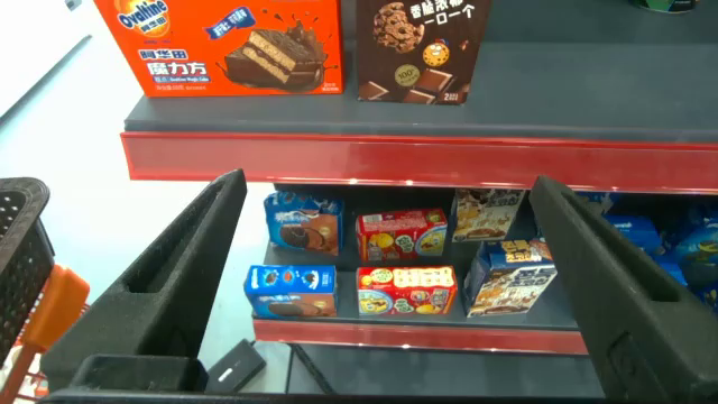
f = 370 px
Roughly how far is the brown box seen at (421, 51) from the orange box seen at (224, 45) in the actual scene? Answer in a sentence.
My estimate is 100mm.
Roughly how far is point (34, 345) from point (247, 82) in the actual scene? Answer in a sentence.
My estimate is 231mm.
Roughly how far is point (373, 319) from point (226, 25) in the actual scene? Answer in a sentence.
My estimate is 340mm.
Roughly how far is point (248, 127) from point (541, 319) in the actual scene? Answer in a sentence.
My estimate is 386mm.
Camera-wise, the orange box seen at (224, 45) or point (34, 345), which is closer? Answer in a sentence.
The orange box seen at (224, 45) is the nearer one.
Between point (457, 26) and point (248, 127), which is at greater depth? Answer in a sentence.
Point (248, 127) is deeper.
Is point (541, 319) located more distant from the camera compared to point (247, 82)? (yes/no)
yes
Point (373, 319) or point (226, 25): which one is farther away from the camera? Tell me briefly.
Point (373, 319), by depth.
